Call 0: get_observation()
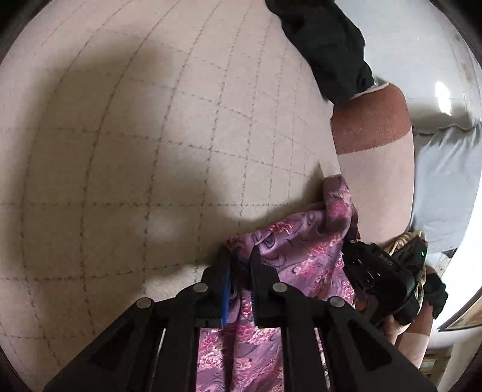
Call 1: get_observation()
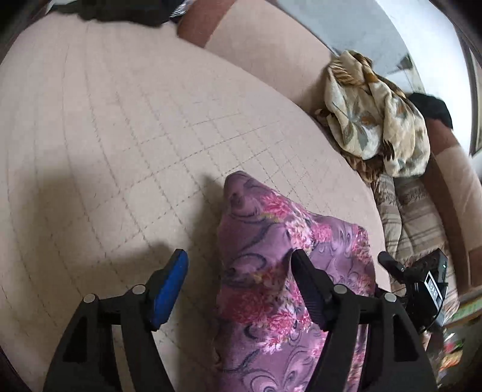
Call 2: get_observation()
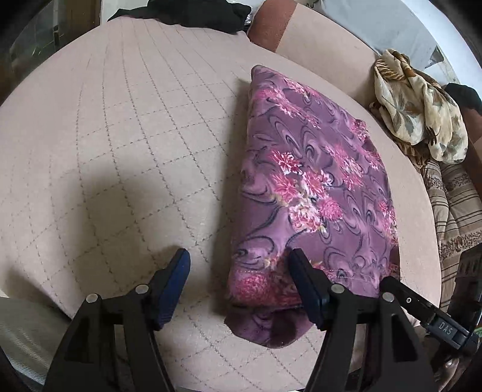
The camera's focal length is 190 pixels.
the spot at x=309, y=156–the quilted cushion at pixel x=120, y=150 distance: 17 centimeters.
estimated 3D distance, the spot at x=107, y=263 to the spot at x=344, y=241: 18 centimeters.
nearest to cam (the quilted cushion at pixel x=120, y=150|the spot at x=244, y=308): The spot at x=244, y=308.
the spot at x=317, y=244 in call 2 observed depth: 12 centimeters.
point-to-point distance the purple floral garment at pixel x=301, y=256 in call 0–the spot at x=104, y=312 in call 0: 14 centimeters.
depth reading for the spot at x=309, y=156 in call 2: 16 centimeters.
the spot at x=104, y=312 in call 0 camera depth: 6 centimeters.
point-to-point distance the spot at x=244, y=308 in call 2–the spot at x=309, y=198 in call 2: 9 centimeters.
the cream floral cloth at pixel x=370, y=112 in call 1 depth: 39 centimeters.
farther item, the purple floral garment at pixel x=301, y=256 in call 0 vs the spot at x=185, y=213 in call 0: The purple floral garment at pixel x=301, y=256 in call 0.
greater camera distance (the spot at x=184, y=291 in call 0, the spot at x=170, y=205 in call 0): The spot at x=170, y=205 in call 0.
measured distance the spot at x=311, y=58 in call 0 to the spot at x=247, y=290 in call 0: 29 centimeters.
